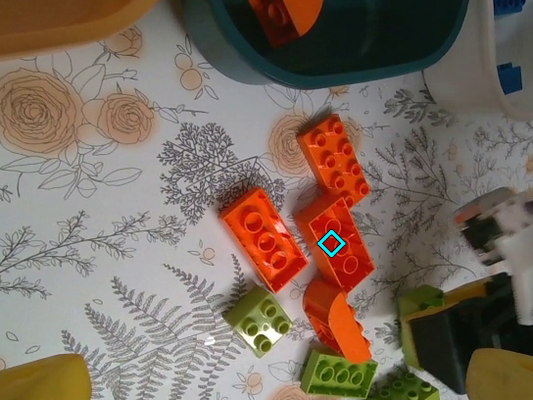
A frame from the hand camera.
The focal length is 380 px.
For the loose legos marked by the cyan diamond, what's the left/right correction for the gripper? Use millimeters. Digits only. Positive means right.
39
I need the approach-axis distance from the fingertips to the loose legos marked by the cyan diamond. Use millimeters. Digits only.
158
